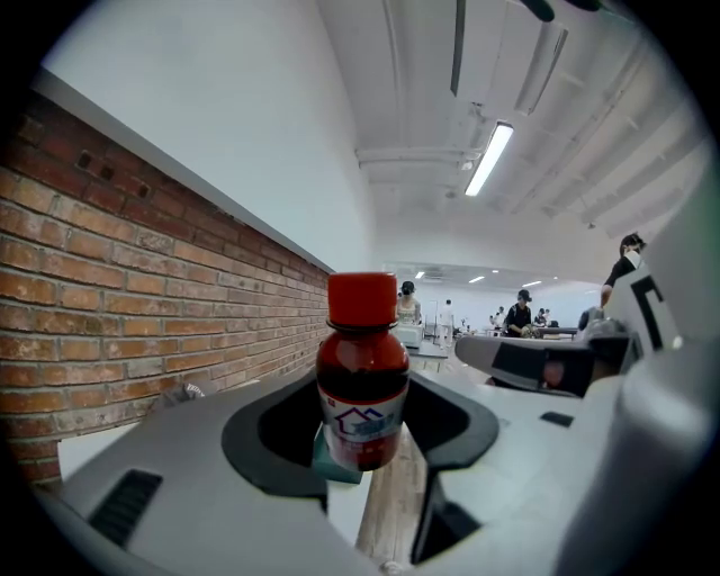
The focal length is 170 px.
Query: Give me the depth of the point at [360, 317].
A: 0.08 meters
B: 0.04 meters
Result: A
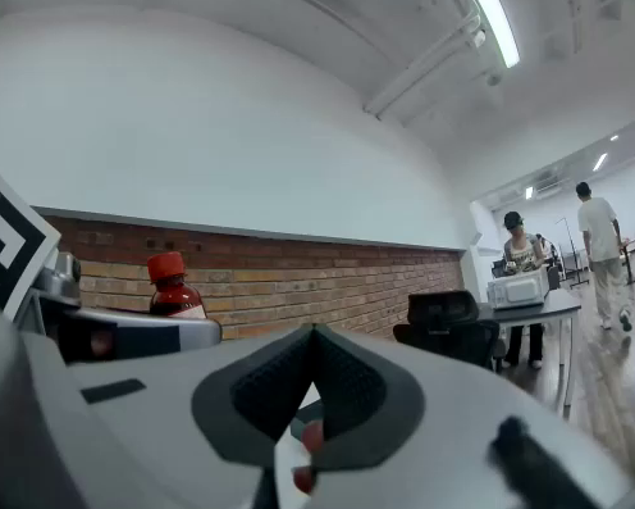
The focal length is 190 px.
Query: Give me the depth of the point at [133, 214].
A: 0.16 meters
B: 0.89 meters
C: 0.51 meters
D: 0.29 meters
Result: C
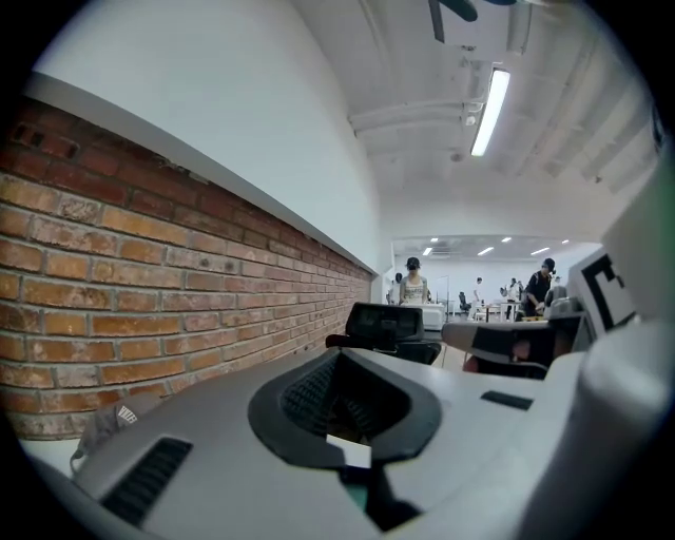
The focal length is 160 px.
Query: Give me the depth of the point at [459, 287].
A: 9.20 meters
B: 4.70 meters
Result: B
